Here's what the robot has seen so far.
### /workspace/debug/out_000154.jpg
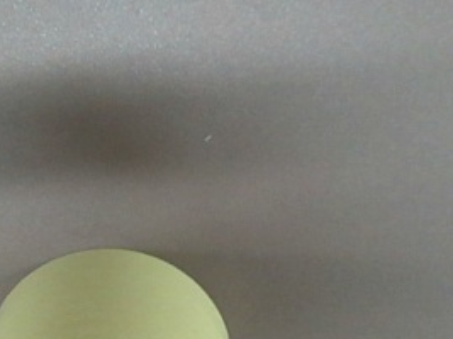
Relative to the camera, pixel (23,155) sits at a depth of 7 inches.
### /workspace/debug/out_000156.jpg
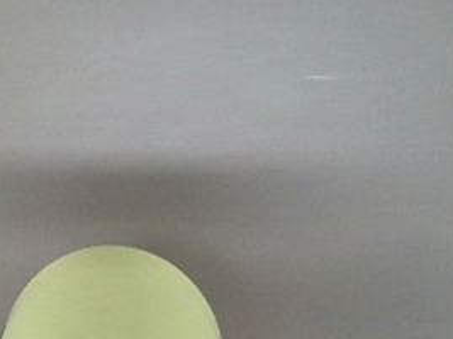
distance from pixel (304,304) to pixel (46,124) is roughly 6 inches
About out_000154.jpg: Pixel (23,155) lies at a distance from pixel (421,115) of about 5 inches.
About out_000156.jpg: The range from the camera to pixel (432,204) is 13 inches.
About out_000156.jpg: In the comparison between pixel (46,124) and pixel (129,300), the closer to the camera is pixel (129,300).
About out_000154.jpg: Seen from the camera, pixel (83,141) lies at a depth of 7 inches.
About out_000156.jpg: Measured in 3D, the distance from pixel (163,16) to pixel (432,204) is 6 inches.
